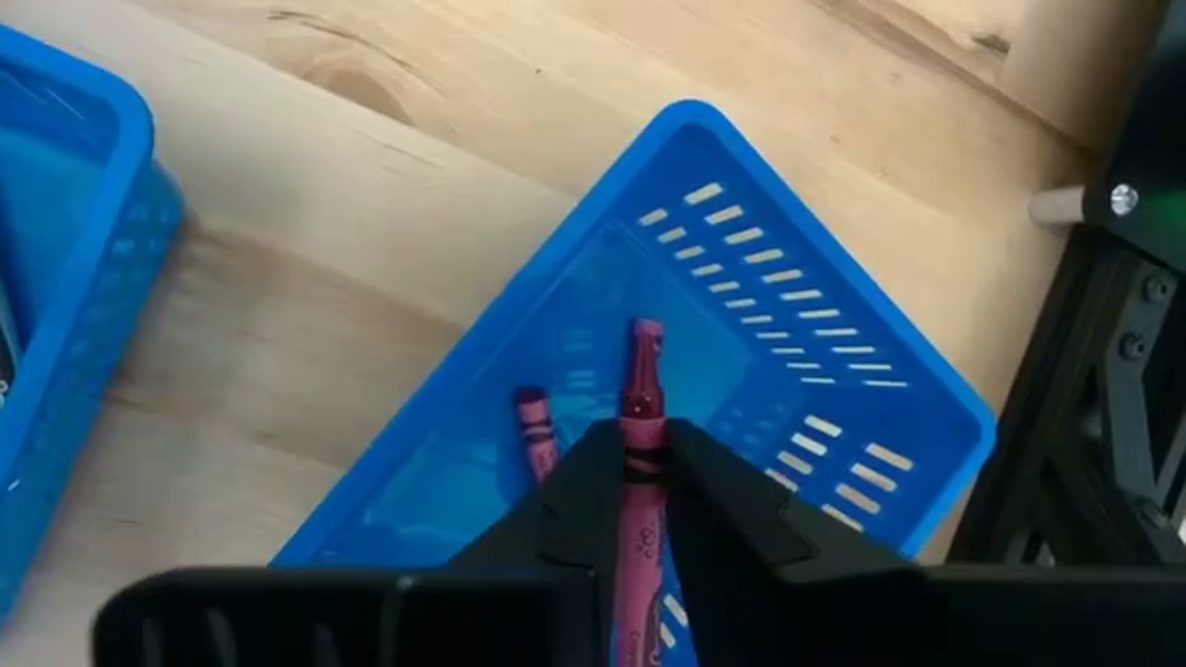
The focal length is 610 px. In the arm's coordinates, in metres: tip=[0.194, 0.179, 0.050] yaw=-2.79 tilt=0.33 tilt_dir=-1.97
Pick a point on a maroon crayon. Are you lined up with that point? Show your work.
Maroon crayon: pixel (638, 417)
Spot straight below the gripper: (575, 376)
Offset right in the picture ≈ -0.004 m
Offset up in the picture ≈ 0.006 m (measured parallel to the ground, though from here the point appears below the landing spot)
Picture right, in the arm's axes = (cos(yaw), sin(yaw)) = (cos(-2.79), sin(-2.79)) = (-0.939, -0.344)
Picture up, in the arm's axes = (-sin(yaw), cos(yaw)) = (0.344, -0.939)
Move = offset right * picture right + offset up * picture up = -0.004 * (-0.939, -0.344) + 0.006 * (0.344, -0.939) = (0.006, -0.004) m
New position = tip + move = (0.194, 0.179) + (0.006, -0.004) = (0.200, 0.175) m
Distance to move = sqrt(0.006^2 + (-0.004)^2) = 0.007 m
Lined up (within 0.02 m)? 0.007 < 0.02, so yes
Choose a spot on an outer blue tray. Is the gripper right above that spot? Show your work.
Outer blue tray: pixel (779, 352)
Spot straight below the gripper: (575, 376)
Offset right in the picture ≈ 0.061 m
Offset up in the picture ≈ 0.005 m
Picture right, in the arm's axes = (cos(yaw), sin(yaw)) = (cos(-2.79), sin(-2.79)) = (-0.939, -0.344)
Picture up, in the arm's axes = (-sin(yaw), cos(yaw)) = (0.344, -0.939)
Move = offset right * picture right + offset up * picture up = 0.061 * (-0.939, -0.344) + 0.005 * (0.344, -0.939) = (-0.056, -0.026) m
New position = tip + move = (0.194, 0.179) + (-0.056, -0.026) = (0.138, 0.153) m
Distance to move = sqrt((-0.056)^2 + (-0.026)^2) = 0.062 m
Lined up (within 0.02 m)? 0.062 >= 0.02, so no
